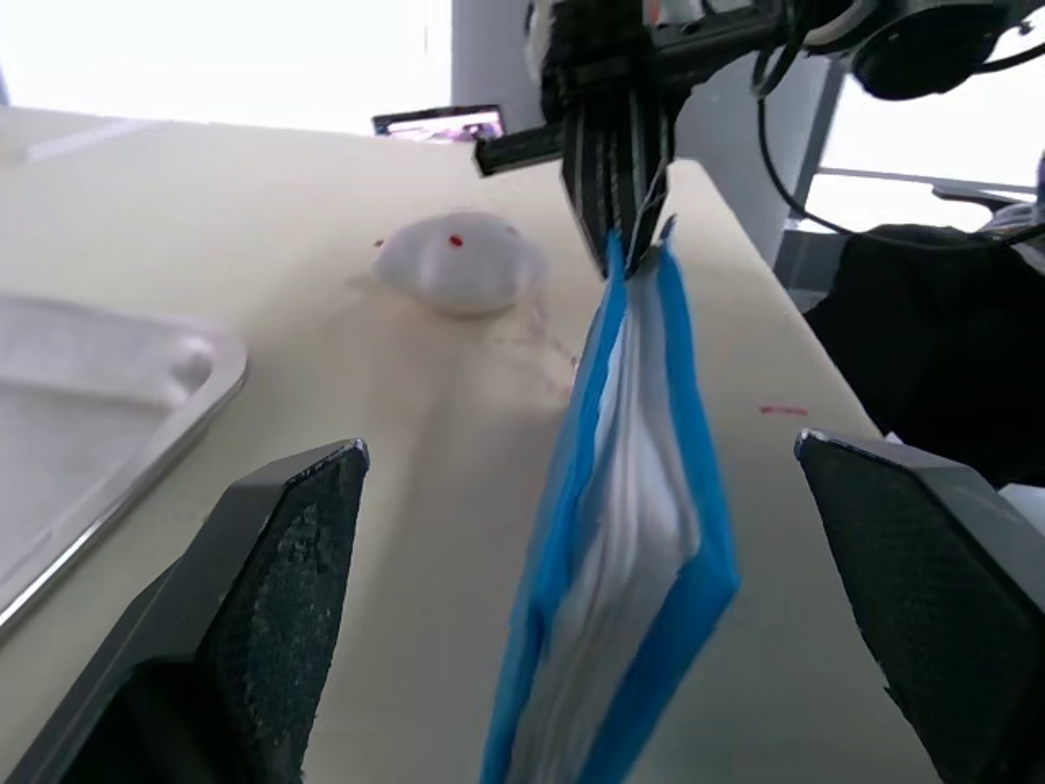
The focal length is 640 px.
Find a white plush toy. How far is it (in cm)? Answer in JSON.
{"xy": [462, 262], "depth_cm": 32.3}
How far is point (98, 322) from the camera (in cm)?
25.3
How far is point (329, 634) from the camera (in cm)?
8.3
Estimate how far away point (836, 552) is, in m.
0.094
